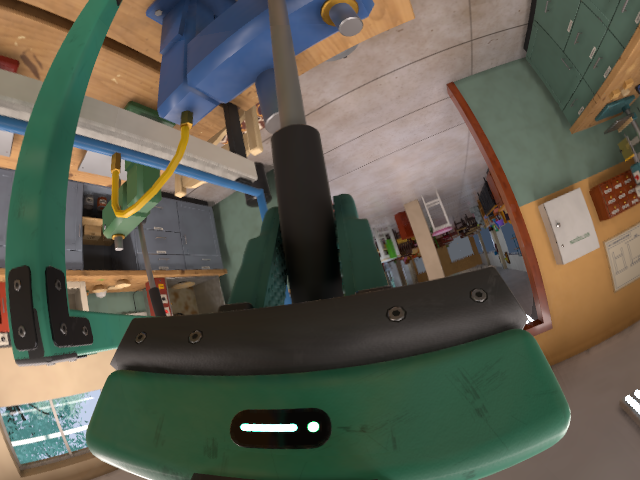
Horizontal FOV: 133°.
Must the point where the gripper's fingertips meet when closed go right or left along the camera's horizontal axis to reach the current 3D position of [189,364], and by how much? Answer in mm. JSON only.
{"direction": "left", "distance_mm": 27}

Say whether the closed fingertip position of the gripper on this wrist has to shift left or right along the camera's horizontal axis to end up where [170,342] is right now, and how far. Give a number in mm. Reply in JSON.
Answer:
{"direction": "left", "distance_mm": 35}

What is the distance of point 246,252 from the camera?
11.5 cm

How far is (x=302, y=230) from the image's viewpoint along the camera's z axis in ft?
0.382

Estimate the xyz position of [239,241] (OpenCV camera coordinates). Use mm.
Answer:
(-857, 16, 2847)

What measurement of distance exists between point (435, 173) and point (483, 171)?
153.7 centimetres

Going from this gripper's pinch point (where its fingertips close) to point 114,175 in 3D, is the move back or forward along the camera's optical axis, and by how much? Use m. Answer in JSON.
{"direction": "forward", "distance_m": 0.138}

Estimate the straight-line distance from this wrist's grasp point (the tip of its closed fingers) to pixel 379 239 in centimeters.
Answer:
707.0

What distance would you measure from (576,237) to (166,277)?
325.0cm

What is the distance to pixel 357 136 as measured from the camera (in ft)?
8.304

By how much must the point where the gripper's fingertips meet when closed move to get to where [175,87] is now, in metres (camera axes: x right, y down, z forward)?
(-0.153, -0.153, 0.088)

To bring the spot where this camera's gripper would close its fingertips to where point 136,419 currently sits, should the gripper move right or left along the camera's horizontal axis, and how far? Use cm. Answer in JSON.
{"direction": "left", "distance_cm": 3.7}

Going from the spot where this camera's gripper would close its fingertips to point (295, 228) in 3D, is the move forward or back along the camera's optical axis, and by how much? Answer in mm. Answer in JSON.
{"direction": "back", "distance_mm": 35}

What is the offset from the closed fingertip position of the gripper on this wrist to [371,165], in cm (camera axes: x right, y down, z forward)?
(64.3, -90.9, 313.3)

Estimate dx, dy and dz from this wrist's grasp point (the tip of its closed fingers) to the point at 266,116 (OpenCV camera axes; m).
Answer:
(-0.045, -0.102, 0.085)

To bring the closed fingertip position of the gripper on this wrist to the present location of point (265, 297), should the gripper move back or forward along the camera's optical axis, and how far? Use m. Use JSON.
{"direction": "back", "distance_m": 0.061}

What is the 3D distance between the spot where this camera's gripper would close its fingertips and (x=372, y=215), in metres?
5.763

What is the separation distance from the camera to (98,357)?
1.712 m

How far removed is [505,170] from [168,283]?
3.090 metres

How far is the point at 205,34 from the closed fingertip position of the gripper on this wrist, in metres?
0.249
